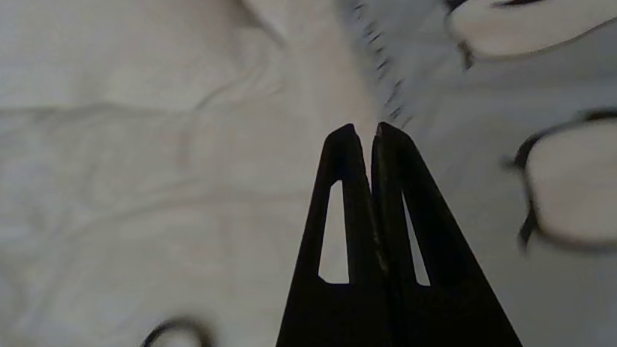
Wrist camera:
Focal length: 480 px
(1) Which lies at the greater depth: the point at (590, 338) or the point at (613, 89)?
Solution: the point at (613, 89)
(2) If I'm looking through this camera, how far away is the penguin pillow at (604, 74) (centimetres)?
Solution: 23.1 centimeters
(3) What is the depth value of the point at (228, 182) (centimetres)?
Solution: 49.1 centimeters
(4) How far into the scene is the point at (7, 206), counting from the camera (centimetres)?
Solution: 48.6 centimeters
